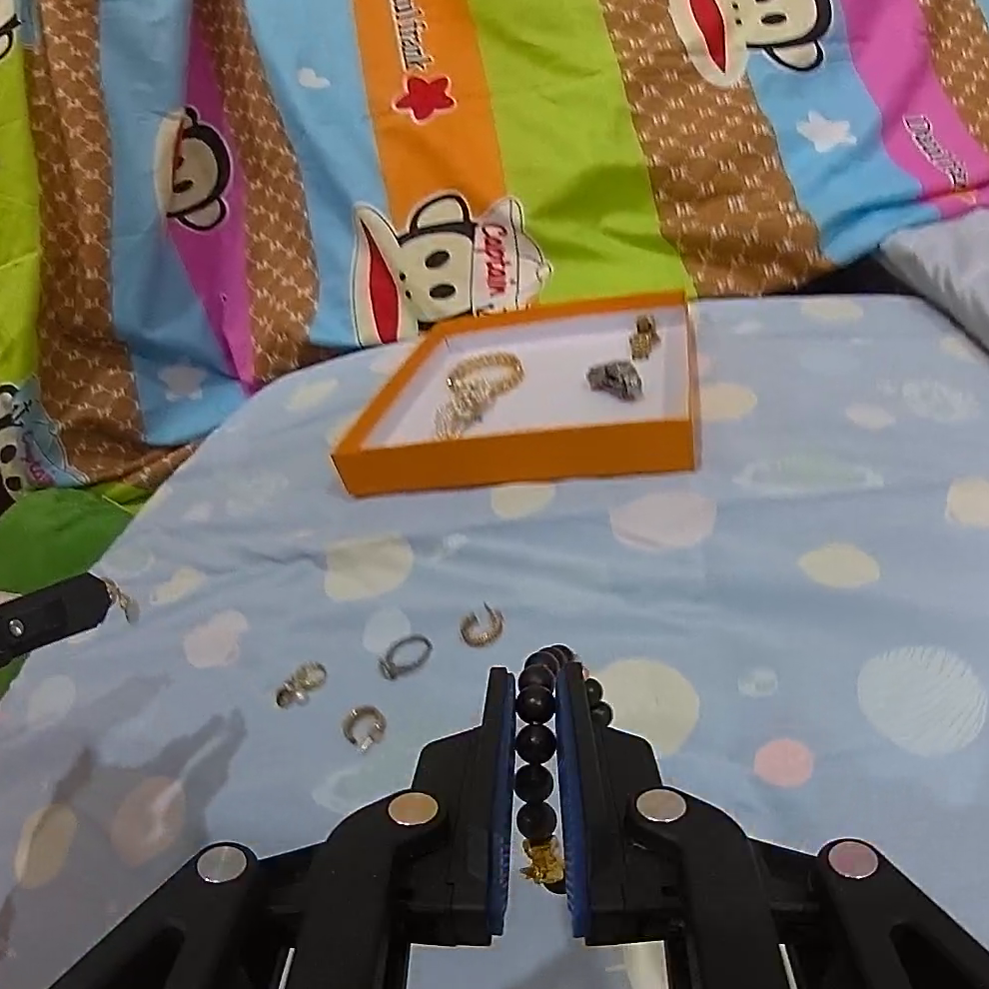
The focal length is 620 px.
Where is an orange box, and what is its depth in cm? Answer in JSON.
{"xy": [552, 430], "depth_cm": 31.4}
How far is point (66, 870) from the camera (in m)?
0.20
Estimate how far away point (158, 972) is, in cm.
4.9
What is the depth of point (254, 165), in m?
0.64
